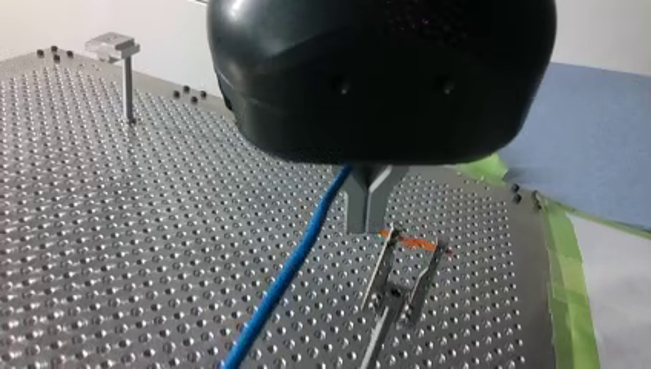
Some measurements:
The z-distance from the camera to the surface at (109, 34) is 55.0cm.
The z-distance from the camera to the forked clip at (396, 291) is 26.7cm.
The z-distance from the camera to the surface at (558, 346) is 42.9cm.
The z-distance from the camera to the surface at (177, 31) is 113.7cm.
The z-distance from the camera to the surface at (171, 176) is 53.6cm.
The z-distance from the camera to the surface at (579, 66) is 100.3cm.
